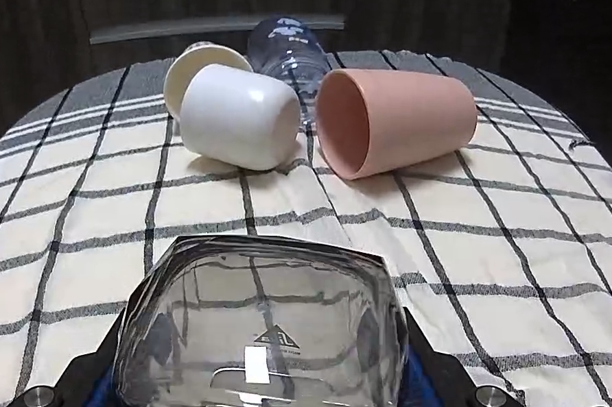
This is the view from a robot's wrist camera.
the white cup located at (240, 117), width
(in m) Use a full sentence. A gripper closing on the white cup located at (240, 117) needs an opening of about 0.079 m.
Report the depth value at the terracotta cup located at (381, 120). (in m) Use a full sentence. The depth at the terracotta cup located at (381, 120) is 0.245 m.
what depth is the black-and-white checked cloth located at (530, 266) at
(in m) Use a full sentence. From the lens, the black-and-white checked cloth located at (530, 266) is about 0.215 m away.
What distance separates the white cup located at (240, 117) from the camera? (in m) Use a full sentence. Relative to the camera, the white cup located at (240, 117) sits at a depth of 0.262 m.
